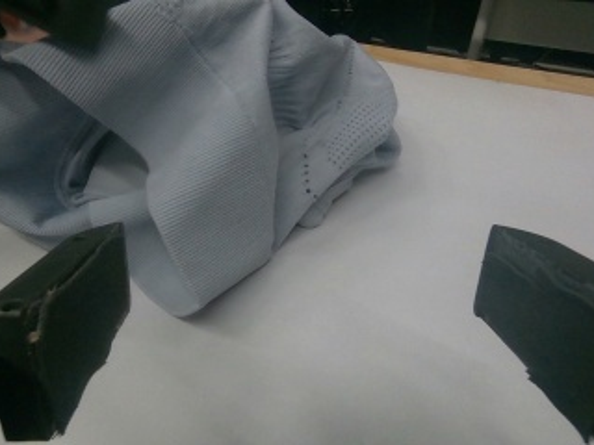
how far is the cloth at x=210, y=151 from the point at x=439, y=65 in real life
=> 383 mm
I'd like the distance from the camera to the point at x=162, y=355.
=> 177 mm
How far into the scene is the point at x=439, y=65, counting from the camera?
=> 470 mm
From this vantage point, how far off is the cloth at x=210, y=151?
=> 175 mm
